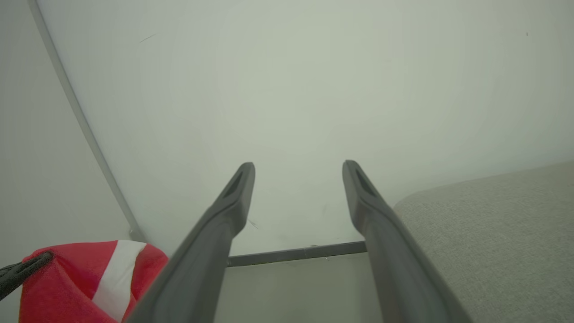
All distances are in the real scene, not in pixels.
Going straight from the spot at pixel (x=277, y=288) to the spot at pixel (x=355, y=128) covers 23 inches.
The camera is separated from the spot at pixel (x=153, y=95) by 27 inches.
The depth at the spot at pixel (x=410, y=33) is 21 inches.
The distance from the camera to the spot at pixel (x=277, y=288) minus the distance to the spot at pixel (x=355, y=128) comes out to 5 inches.
The picture puts the spot at pixel (x=293, y=46) at a depth of 23 inches.
The picture puts the spot at pixel (x=431, y=226) at a depth of 14 inches.
The distance from the camera to the spot at pixel (x=328, y=98) is 25 inches.
